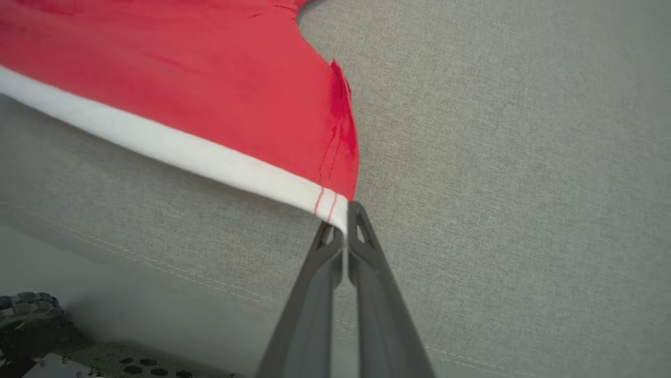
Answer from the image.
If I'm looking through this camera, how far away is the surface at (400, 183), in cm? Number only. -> 20.2
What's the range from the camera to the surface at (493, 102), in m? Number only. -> 0.225
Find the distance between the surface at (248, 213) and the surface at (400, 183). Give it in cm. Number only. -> 11.9
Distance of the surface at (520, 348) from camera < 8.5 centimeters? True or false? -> false
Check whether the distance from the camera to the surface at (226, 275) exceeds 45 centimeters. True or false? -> false
